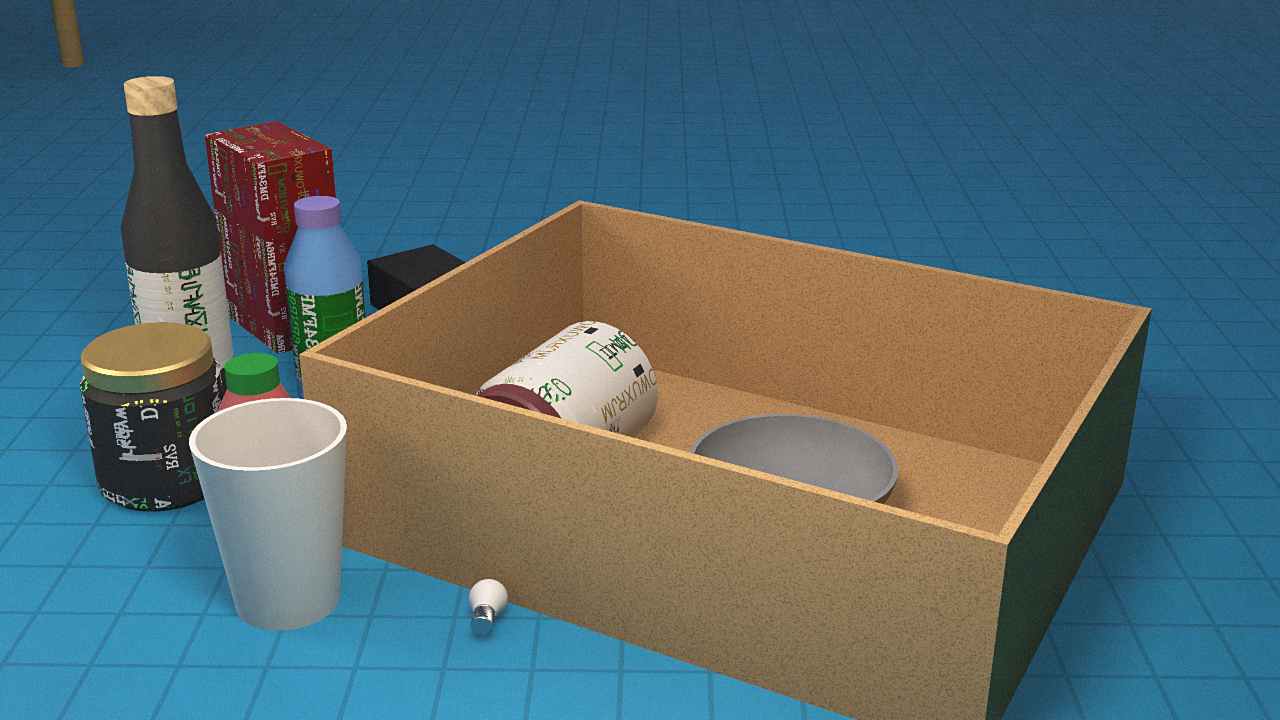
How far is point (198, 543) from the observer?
2.830ft

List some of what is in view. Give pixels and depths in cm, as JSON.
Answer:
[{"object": "jar", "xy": [148, 411], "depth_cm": 86.0}, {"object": "cup", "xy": [276, 506], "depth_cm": 74.3}]

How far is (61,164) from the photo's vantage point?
4.977ft

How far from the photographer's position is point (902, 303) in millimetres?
952

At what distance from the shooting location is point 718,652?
747mm

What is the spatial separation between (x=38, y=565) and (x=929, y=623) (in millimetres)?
505

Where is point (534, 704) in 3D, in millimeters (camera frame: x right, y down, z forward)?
(-52, 171, 730)

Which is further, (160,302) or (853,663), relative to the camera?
(160,302)

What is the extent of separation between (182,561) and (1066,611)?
1.635 ft

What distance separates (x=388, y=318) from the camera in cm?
87.3

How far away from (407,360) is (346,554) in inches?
4.92

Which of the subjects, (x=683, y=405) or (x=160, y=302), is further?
(x=683, y=405)

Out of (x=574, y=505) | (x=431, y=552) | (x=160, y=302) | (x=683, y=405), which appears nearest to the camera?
(x=574, y=505)

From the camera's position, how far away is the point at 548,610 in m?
0.80

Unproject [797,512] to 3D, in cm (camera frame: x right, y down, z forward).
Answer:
(7.4, 7.2, 69.0)

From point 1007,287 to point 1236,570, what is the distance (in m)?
0.21

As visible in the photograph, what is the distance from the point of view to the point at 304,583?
77.4 cm

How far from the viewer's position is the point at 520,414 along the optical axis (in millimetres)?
753
